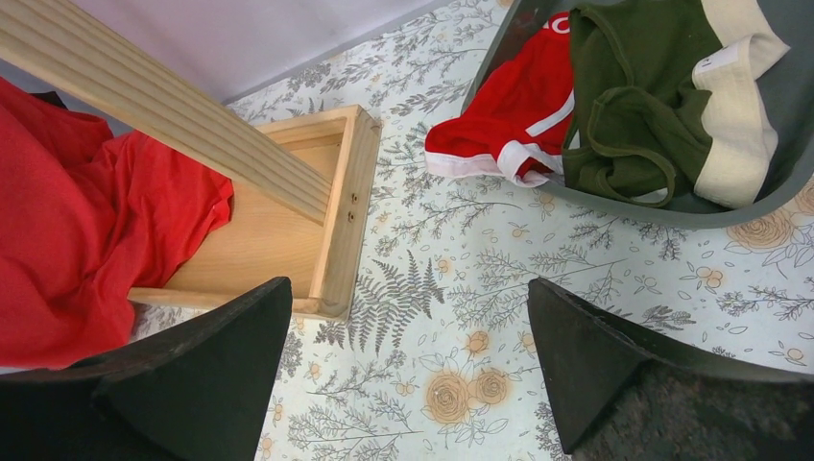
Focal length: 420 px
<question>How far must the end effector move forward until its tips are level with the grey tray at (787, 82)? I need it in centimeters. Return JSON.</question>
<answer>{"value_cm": 21.4}</answer>
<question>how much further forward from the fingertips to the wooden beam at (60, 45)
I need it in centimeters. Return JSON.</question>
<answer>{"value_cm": 16.5}</answer>
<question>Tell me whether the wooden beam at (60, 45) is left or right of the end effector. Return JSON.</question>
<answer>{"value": "left"}</answer>
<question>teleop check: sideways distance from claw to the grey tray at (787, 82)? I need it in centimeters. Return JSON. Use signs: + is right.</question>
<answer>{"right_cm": 29.1}</answer>
